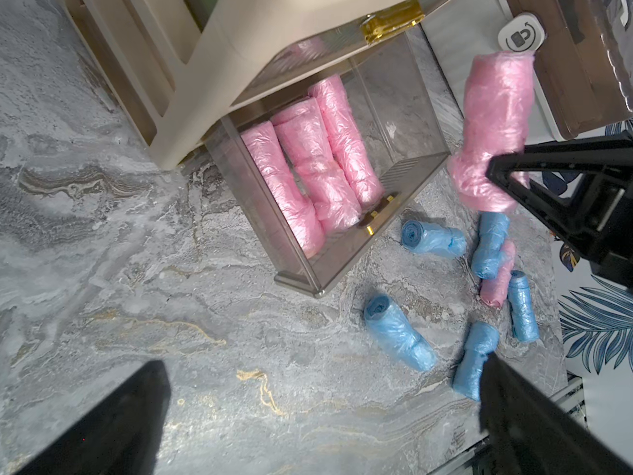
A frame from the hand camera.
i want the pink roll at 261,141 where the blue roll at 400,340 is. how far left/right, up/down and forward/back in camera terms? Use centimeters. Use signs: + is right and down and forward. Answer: (13, 20, 15)
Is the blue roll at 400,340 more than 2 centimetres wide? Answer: Yes
